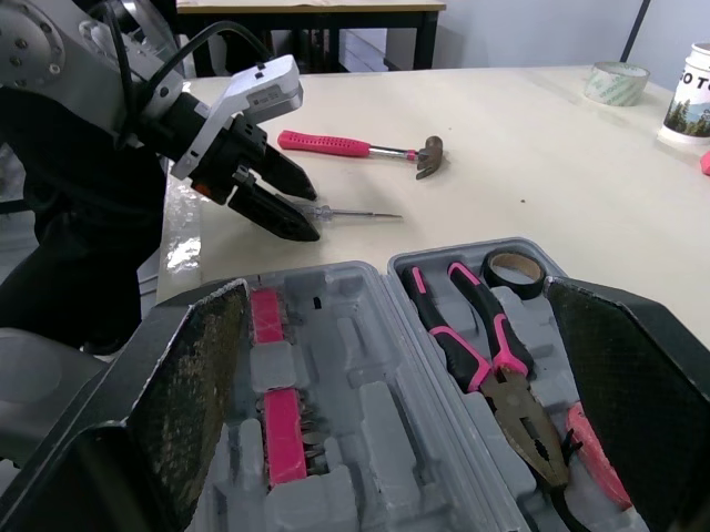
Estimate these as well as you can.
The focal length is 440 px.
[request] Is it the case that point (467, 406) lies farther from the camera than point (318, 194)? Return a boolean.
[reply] False
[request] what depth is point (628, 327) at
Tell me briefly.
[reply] I'd say 7.1 cm.
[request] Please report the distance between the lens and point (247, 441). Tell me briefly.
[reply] 20.5 cm from the camera.
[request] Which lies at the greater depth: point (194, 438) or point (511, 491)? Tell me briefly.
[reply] Point (511, 491), it's more distant.
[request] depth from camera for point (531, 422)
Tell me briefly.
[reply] The depth is 21.1 cm.
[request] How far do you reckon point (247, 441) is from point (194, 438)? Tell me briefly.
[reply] ~14.9 cm
